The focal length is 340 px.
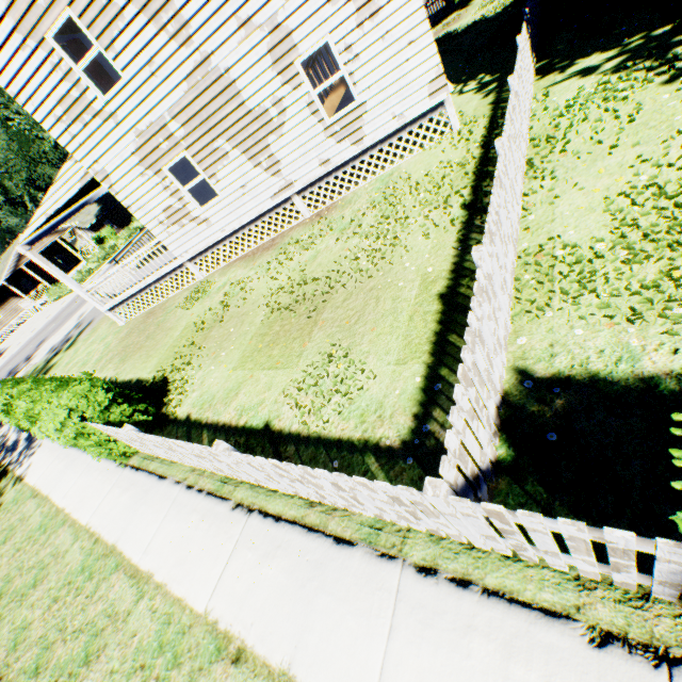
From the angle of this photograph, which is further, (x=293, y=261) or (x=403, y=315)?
(x=293, y=261)

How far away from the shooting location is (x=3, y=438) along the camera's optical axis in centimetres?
1309

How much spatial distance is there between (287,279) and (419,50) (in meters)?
6.37

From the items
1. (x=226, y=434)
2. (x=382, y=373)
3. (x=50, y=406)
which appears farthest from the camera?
(x=50, y=406)

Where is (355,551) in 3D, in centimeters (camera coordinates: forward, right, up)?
(346, 15, -213)

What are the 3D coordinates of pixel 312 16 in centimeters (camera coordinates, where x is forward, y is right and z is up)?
(790, -65, 752)

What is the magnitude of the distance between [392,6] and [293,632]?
37.4 feet

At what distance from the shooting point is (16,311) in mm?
41094

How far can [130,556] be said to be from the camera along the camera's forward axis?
16.9 ft

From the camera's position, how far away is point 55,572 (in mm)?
5848

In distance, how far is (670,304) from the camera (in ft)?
11.5

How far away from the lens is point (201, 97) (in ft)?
29.9

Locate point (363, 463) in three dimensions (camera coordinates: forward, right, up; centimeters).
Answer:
(418, 28, -150)

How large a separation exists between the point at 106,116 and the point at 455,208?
9931 millimetres

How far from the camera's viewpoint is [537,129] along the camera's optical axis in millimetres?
7176

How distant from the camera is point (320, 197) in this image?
12.1 m

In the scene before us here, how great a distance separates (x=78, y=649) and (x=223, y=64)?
38.7 feet

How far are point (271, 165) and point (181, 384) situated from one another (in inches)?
269

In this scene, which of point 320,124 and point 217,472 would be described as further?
point 320,124

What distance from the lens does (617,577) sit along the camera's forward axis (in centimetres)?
222

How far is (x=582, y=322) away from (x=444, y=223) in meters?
3.61

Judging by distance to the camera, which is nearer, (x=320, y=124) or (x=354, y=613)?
(x=354, y=613)

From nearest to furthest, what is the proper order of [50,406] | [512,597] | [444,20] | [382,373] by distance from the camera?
[512,597] < [382,373] < [50,406] < [444,20]
